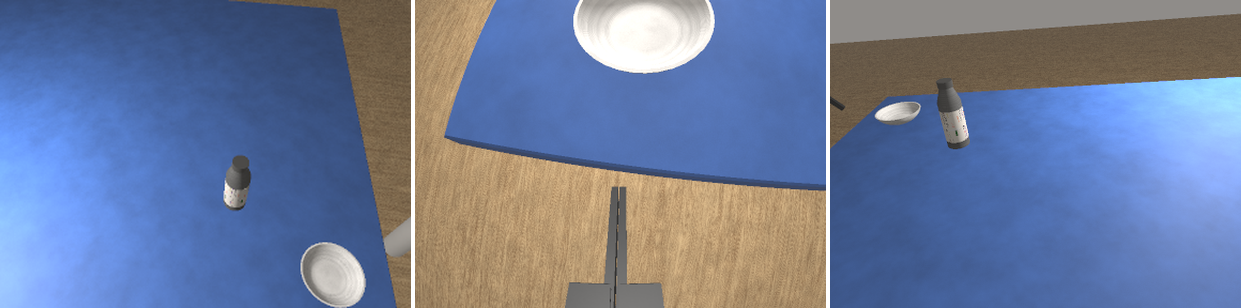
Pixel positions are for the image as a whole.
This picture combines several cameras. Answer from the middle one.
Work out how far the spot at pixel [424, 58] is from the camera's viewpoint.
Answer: 111.3cm.
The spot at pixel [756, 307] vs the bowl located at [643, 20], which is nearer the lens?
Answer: The bowl located at [643, 20].
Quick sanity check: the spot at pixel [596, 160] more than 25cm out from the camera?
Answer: No.
